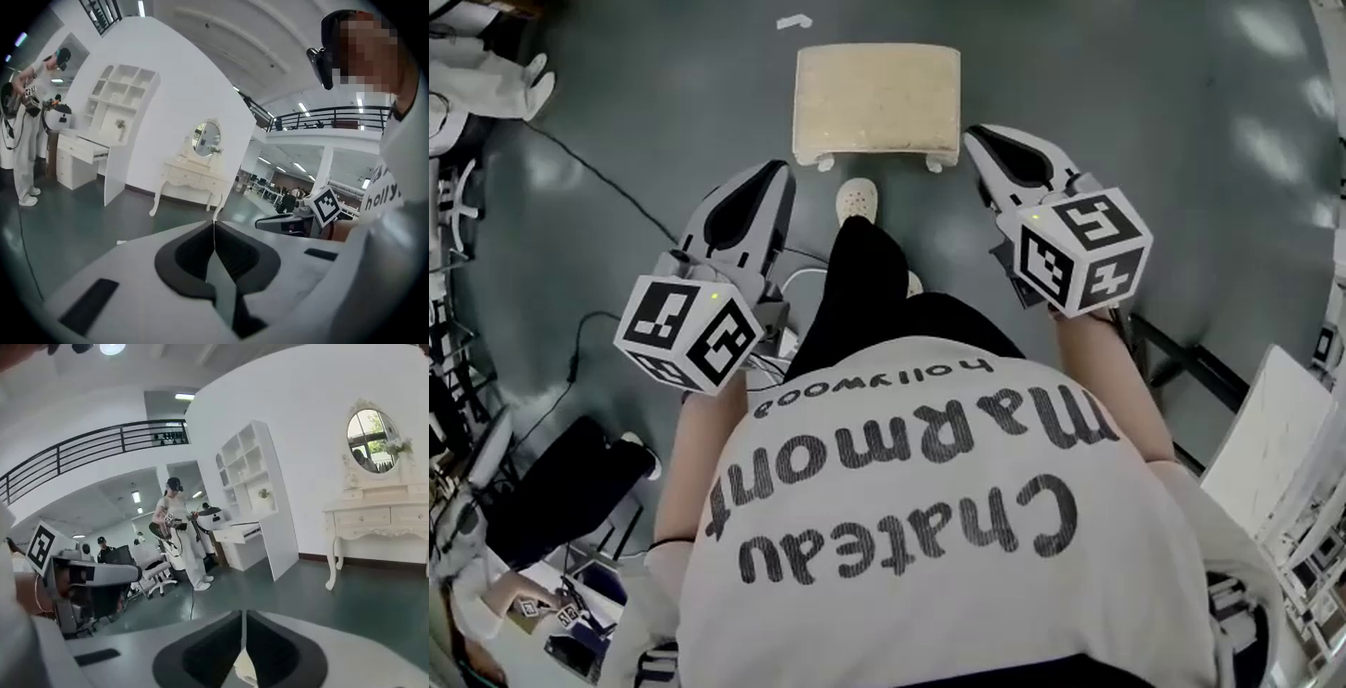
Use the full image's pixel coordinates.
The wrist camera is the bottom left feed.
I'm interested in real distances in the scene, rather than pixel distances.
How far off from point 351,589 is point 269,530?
101.3 cm

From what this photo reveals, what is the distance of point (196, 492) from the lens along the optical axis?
18.560 ft

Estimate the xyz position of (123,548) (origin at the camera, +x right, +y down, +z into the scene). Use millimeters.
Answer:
(-1678, 523, 2388)

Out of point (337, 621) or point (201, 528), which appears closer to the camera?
point (337, 621)

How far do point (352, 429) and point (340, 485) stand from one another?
0.545m

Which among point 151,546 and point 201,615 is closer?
point 201,615

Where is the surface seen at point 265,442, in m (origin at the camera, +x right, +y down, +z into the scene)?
(0.579, -0.919, 1.571)

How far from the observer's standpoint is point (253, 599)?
3.995 ft

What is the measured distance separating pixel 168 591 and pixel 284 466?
2.538 metres

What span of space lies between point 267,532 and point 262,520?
0.472 ft

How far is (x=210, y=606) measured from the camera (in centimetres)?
135.5

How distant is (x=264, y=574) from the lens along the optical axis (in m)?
1.612

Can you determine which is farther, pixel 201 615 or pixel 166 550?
pixel 166 550

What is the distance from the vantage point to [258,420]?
1.705m

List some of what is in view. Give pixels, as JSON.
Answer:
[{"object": "table", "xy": [389, 524]}]

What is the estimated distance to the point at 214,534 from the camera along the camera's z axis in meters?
1.768

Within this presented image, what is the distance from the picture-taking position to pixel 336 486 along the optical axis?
42.21 inches

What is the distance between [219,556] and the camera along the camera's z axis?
2.308 m
